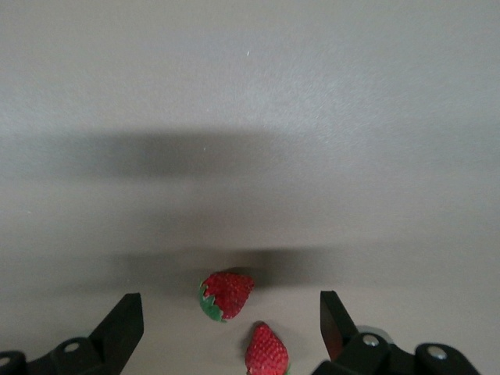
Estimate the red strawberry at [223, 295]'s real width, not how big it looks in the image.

Somewhere near 3.2 centimetres.

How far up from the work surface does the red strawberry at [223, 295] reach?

Its top is 2.4 centimetres up.

